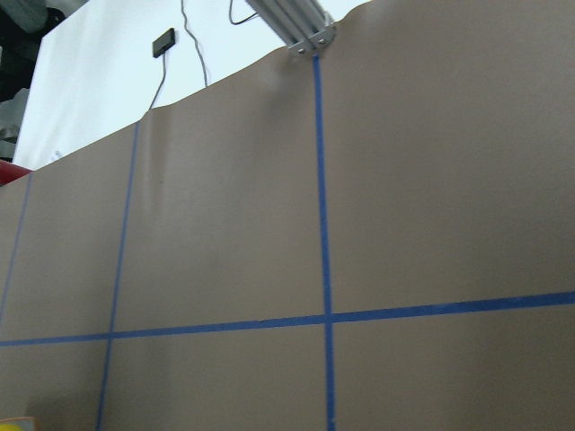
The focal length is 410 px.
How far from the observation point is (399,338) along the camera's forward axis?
0.422 metres

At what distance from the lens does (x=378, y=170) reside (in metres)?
0.484

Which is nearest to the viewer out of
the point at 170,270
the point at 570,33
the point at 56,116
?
the point at 570,33

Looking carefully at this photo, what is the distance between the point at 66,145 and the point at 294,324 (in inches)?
39.03

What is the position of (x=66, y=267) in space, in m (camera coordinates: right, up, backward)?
(-0.429, -0.103, -0.804)

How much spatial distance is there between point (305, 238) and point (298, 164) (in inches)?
4.05

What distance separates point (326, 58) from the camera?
1.877 ft

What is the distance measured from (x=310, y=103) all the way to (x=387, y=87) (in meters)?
0.110

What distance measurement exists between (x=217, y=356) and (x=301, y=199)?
0.233 m

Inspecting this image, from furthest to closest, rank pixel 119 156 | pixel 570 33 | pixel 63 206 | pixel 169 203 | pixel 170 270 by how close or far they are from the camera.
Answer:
pixel 63 206
pixel 119 156
pixel 169 203
pixel 170 270
pixel 570 33

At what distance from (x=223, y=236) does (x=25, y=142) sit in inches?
43.68

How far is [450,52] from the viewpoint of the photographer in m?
0.471

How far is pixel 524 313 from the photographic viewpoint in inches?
14.46

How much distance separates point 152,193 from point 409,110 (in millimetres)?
449

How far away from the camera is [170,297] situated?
624mm

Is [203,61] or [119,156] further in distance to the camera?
[203,61]

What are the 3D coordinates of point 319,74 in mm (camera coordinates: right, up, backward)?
(44, 192, -572)

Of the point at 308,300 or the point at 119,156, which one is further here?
the point at 119,156

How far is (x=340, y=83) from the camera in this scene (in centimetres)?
54.8

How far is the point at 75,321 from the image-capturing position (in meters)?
0.741

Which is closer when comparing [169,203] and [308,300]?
[308,300]

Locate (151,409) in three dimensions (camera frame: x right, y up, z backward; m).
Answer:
(-0.193, -0.277, -0.585)

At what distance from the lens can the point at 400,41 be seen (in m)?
0.512
